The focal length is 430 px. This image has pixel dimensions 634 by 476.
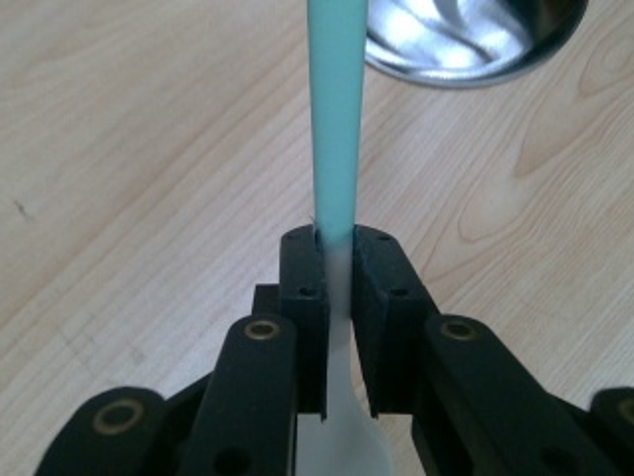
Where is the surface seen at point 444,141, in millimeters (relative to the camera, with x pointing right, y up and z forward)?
(62, 47, 214)

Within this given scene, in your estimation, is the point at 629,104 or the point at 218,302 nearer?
the point at 218,302

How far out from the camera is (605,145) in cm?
21.3

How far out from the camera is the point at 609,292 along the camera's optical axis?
19.5 centimetres

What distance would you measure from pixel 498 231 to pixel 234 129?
0.446ft

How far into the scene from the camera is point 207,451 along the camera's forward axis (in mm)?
48

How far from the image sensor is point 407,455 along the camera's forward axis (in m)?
0.18

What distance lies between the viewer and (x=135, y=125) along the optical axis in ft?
0.71

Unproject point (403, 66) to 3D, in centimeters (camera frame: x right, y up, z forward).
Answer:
(4.4, 8.7, 22.1)

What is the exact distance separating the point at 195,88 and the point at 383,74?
0.324 ft

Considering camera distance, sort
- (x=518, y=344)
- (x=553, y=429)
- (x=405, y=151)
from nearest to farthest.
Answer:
(x=553, y=429) → (x=518, y=344) → (x=405, y=151)

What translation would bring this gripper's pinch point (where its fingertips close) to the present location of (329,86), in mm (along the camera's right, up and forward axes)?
(-1, 35, -32)

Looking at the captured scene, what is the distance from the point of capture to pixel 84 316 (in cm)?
19.3

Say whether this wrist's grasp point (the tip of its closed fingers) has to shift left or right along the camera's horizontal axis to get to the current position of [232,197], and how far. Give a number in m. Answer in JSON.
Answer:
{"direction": "left", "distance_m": 0.045}

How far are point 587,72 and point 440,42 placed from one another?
0.244 feet

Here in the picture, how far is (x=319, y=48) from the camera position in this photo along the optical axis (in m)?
0.08

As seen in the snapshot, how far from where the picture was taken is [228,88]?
0.22 meters

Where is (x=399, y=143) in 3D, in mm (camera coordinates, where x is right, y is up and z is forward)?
(40, 46, 214)

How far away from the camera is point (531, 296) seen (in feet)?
0.64

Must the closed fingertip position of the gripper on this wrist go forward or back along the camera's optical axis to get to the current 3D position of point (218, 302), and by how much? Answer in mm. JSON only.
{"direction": "forward", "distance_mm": 82}

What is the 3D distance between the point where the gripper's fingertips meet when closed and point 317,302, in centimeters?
3.7

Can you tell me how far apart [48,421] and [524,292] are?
0.22 meters

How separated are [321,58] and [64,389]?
18.6 cm

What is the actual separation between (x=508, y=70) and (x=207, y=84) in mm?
154

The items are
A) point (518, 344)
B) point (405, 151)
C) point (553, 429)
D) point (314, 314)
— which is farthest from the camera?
point (405, 151)

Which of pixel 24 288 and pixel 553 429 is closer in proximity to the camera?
pixel 553 429

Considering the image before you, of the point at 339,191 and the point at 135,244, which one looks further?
the point at 135,244
